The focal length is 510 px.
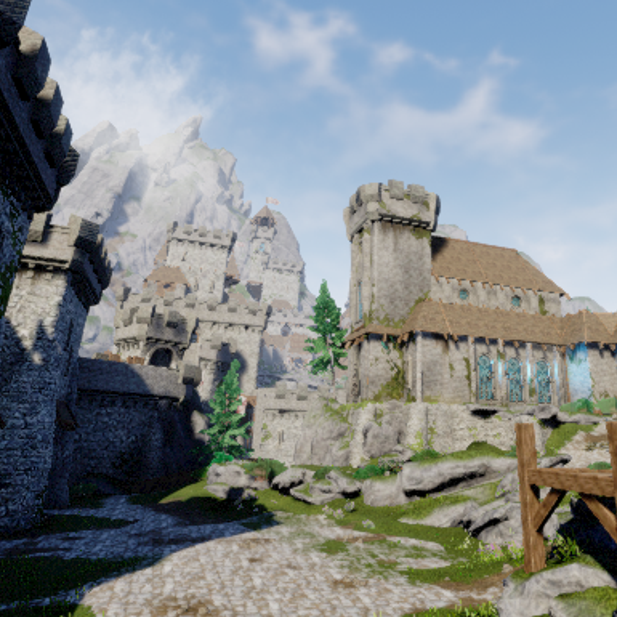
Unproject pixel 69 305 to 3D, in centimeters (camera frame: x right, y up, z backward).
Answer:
(-1495, 50, -3475)

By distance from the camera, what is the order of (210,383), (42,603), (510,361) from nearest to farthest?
(42,603)
(510,361)
(210,383)

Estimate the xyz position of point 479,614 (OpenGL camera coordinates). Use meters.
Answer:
(4.76, -8.17, -14.79)

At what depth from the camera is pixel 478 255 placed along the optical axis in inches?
2042

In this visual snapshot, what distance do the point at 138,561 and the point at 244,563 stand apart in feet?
14.5

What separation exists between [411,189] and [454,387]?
18985mm

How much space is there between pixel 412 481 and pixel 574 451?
46.0 feet

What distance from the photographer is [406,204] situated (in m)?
48.1

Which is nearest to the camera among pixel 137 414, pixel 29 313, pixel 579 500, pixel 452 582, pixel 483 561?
pixel 579 500

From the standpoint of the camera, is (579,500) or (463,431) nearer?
(579,500)

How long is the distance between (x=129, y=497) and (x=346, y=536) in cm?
2235

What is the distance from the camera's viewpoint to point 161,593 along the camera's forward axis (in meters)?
17.3

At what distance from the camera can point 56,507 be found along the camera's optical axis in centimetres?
3751

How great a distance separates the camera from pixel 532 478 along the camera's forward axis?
12.2m

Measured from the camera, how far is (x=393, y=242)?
4760 centimetres

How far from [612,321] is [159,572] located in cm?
4245

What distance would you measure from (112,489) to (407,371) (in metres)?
26.1

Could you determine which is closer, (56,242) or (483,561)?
(483,561)

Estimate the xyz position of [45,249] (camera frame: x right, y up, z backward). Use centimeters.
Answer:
(-1564, 384, -3259)

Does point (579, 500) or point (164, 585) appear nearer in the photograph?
point (579, 500)

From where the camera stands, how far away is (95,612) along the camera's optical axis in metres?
15.7

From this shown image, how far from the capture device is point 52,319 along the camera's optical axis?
106 feet

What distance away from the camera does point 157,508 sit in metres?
37.6
